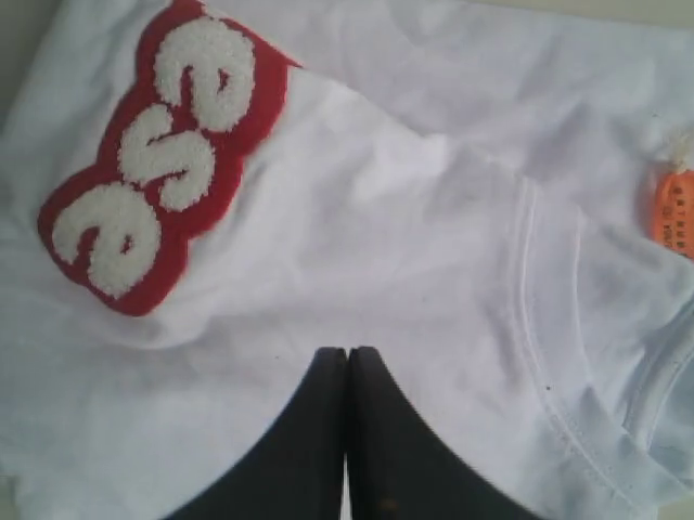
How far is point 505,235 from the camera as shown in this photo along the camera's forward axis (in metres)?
0.230

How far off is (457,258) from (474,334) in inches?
1.34

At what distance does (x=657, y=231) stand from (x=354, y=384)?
0.578ft

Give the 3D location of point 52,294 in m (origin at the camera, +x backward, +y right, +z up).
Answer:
(-0.246, -0.133, -0.024)

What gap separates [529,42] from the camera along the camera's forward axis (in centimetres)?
22.3

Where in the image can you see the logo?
[164, 164]

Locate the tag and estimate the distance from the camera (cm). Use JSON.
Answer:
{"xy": [675, 210], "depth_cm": 21.6}

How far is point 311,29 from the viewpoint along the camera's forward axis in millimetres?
236

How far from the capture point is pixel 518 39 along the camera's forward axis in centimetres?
22.3

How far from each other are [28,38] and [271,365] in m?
0.190

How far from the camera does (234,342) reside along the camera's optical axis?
0.239m

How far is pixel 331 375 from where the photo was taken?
100 mm

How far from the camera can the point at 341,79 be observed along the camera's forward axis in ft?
0.774

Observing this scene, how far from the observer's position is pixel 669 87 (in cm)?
21.4

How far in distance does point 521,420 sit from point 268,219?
0.459 ft

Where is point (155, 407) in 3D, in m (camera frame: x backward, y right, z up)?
(-0.236, -0.083, -0.073)
